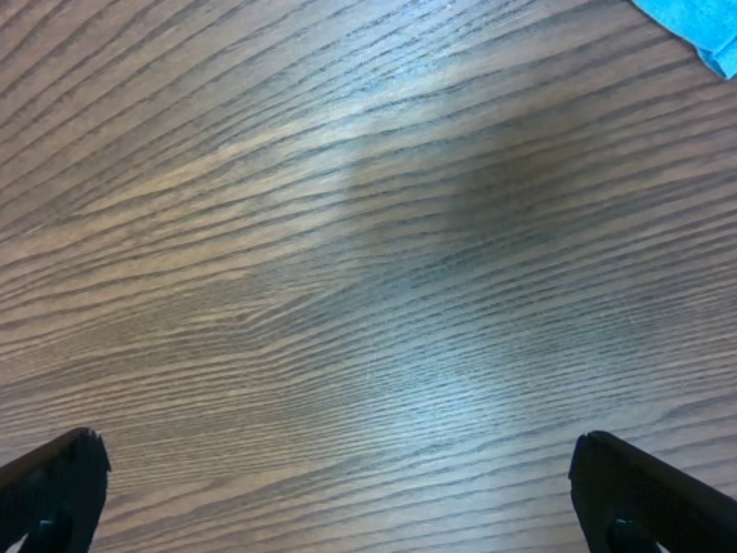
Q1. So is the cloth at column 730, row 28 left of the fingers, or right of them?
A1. Right.

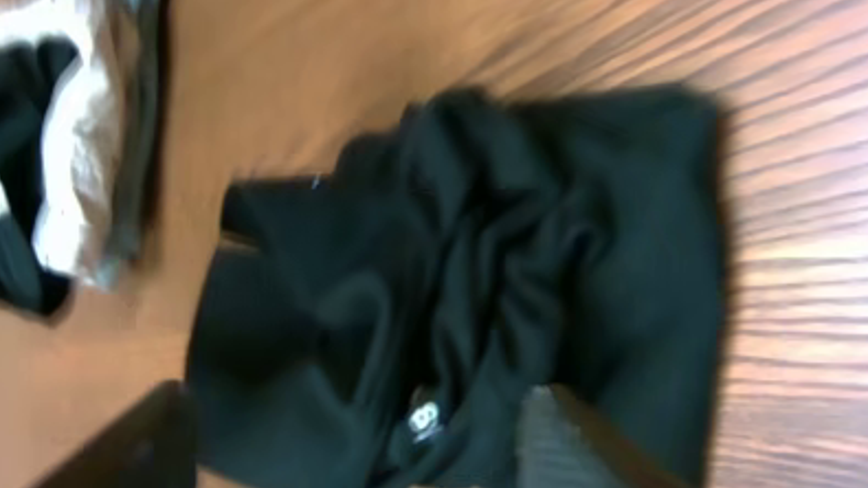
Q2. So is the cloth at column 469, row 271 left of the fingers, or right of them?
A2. Right.

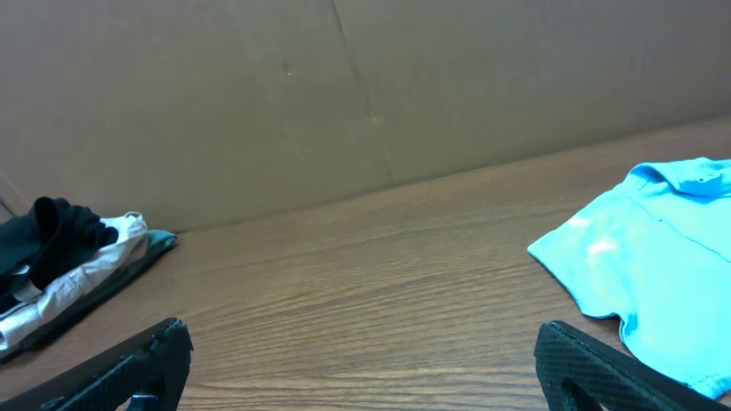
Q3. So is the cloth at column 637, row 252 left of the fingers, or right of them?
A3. Right.

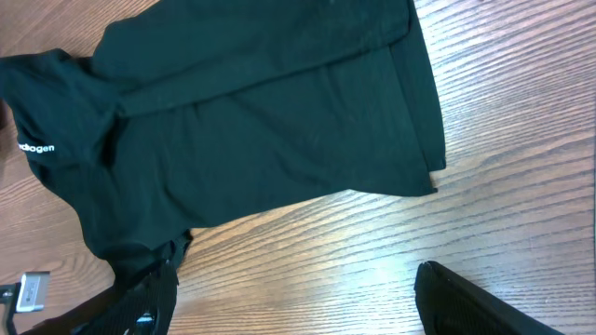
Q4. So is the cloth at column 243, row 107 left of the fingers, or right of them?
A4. Left.

